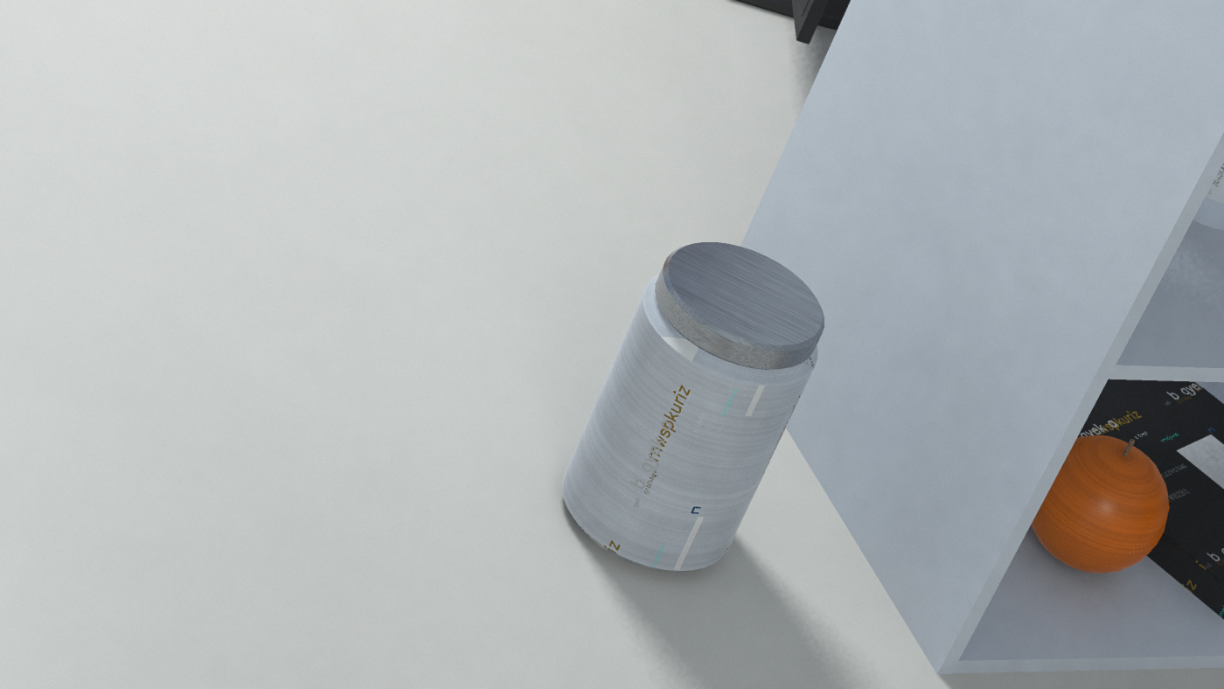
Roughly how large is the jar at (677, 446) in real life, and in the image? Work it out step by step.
Physical size: about 16.3 cm
Endpoints: (627, 562), (761, 255)
Apparent size = sqrt((761 - 627)^2 + (562 - 255)^2) = 335 px
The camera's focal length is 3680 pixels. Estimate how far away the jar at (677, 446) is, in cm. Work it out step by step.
Depth = focal length * physical size / apparent size = 3680 * 16.3 / 335 = 179.1 cm
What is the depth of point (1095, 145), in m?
1.71
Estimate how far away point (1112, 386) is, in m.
2.03
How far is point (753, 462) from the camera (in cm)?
176.7
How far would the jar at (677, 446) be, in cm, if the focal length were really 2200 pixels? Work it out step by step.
Depth = focal length * physical size / apparent size = 2200 * 16.3 / 335 = 107.0 cm
